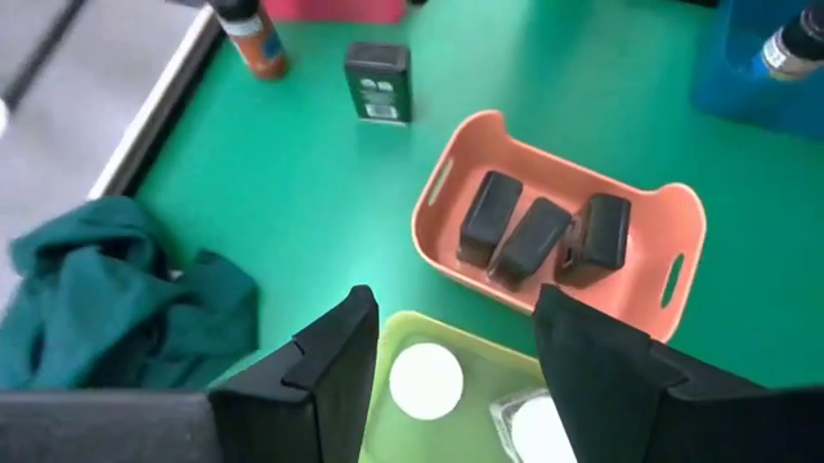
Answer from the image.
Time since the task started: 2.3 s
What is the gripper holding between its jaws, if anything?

Nothing

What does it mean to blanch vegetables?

Boil briefly, then cool in ice water

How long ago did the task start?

The task started 2.3 seconds ago.

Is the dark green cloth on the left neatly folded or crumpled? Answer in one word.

Crumpled

Quick check: width of the white-topped jar seen at <428, 381>?

4.6 cm.

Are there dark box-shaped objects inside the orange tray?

Yes, three of them

